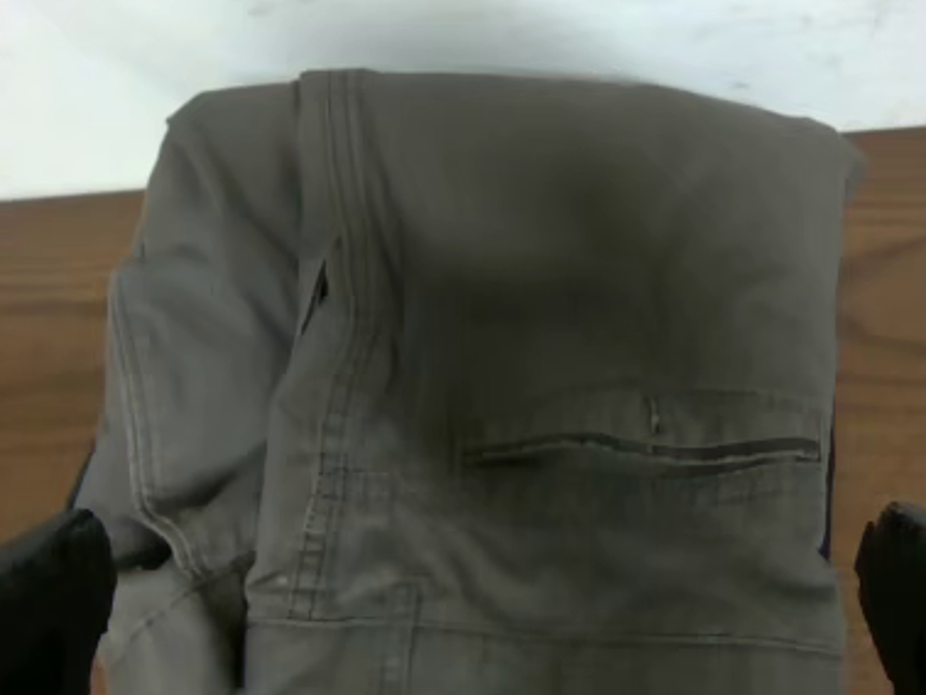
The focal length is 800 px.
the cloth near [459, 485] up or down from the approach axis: Down.
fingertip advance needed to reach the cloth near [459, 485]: 5.8 inches.
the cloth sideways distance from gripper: Left by 0.4 inches.
